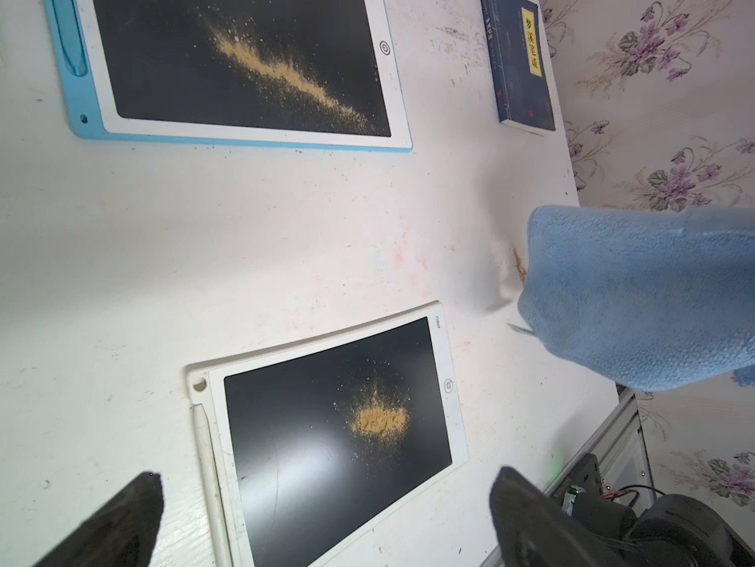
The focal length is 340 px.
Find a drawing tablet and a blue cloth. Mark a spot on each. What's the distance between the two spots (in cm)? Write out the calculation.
Drawing tablet: pixel (335, 427), depth ≈ 26.7 cm
Blue cloth: pixel (664, 298), depth ≈ 26.3 cm
Gap in the image plane ≈ 27.6 cm
Depth gap = 26.7 - 26.3 = 0.4 cm
Distance = sqrt(gap in the image plane^2 + depth gap^2) = sqrt(27.6^2 + 0.4^2) = 27.6 cm
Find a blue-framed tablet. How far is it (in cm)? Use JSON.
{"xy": [189, 71], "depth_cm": 22.8}
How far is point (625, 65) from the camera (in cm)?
55.3
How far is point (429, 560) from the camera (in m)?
0.309
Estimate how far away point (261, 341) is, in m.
0.241
